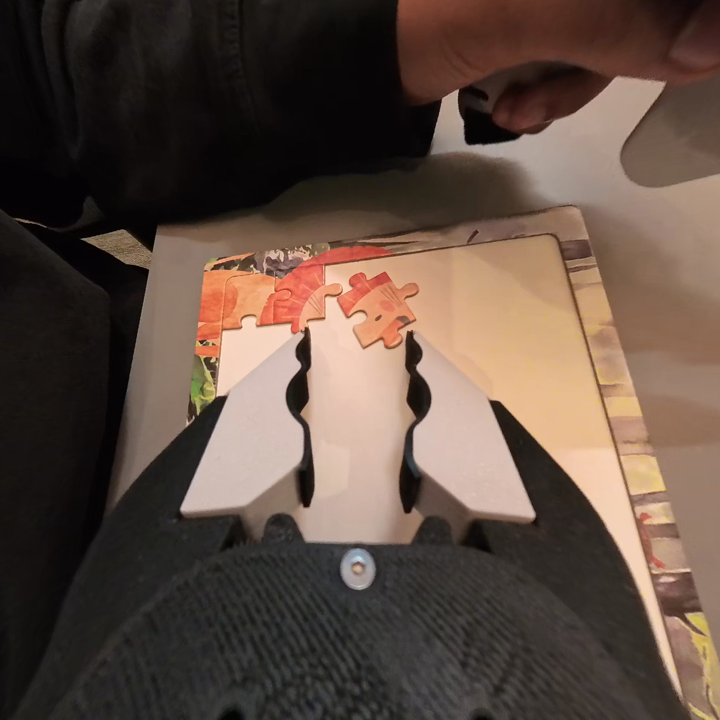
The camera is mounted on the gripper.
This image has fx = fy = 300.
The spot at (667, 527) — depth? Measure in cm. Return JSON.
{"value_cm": 11.6}
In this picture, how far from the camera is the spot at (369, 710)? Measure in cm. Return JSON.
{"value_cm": 3.7}
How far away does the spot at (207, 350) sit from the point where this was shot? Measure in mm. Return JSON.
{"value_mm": 176}
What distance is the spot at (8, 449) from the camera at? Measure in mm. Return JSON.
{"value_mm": 134}
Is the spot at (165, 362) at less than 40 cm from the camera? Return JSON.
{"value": true}
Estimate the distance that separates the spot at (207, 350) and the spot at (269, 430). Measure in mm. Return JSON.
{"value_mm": 118}
